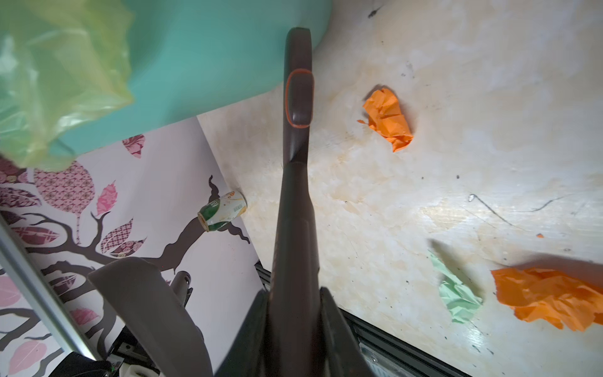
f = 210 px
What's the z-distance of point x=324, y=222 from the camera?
Approximately 0.359 meters
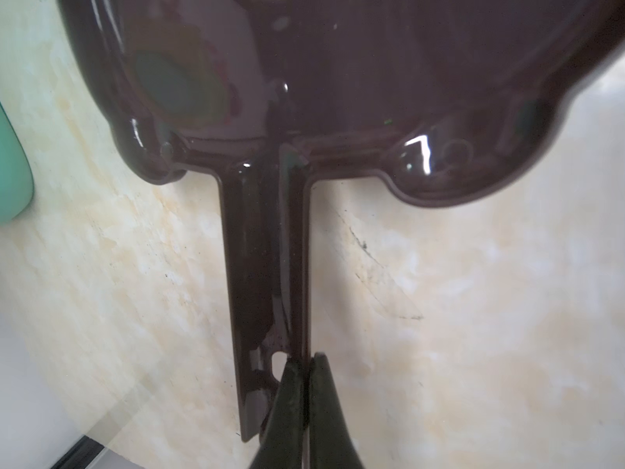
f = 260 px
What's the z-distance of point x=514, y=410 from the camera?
Approximately 0.113 meters
